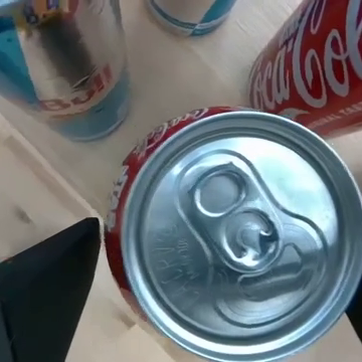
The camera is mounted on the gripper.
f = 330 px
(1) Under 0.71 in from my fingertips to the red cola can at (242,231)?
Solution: no
